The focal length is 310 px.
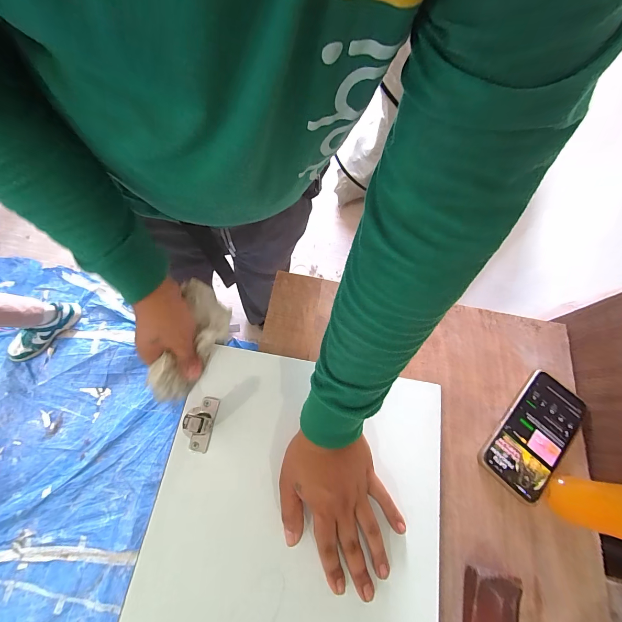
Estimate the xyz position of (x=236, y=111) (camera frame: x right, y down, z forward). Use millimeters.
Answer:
(-48, -130, 202)

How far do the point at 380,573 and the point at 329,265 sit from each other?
1108 millimetres

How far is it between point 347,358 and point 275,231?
35.4cm

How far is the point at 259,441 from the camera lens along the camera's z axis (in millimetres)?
373

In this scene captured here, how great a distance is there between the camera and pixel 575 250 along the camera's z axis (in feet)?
1.670

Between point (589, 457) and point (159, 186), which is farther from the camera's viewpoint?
point (589, 457)

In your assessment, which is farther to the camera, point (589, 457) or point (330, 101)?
point (589, 457)

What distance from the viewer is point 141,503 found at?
3.230 feet

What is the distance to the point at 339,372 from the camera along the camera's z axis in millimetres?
297

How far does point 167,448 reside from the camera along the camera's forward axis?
1.047 metres

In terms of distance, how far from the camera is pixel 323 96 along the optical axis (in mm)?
206

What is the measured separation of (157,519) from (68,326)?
41.99 inches

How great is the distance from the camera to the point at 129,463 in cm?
102.6

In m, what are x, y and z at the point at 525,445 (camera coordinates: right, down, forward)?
(0.277, 0.173, 0.398)

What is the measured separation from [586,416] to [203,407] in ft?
1.688

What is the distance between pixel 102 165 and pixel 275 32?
9.66 inches

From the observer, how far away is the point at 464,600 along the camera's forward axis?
34.1 centimetres

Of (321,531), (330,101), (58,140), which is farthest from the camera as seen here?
(321,531)

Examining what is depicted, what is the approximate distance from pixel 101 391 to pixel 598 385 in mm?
1313

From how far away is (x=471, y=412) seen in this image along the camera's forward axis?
16.60 inches

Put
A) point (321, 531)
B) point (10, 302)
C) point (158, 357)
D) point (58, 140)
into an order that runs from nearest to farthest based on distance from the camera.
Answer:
point (58, 140) < point (321, 531) < point (158, 357) < point (10, 302)

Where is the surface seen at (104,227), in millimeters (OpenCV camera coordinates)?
(-203, -82, 304)
